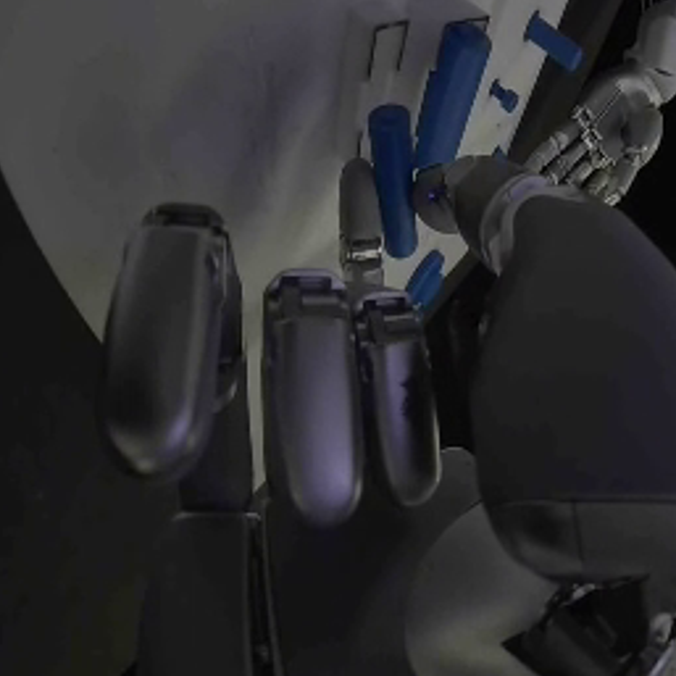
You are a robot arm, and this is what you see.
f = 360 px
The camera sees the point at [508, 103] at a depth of 7.6 inches.
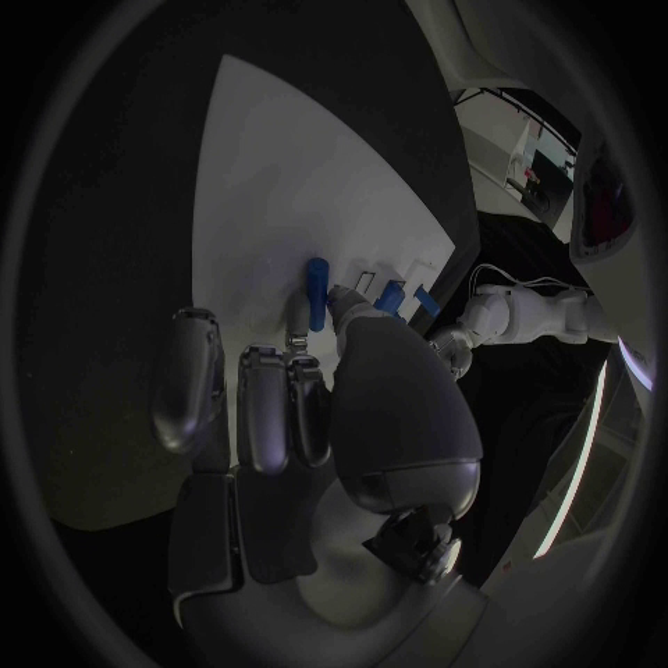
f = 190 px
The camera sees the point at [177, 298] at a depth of 3.0 inches.
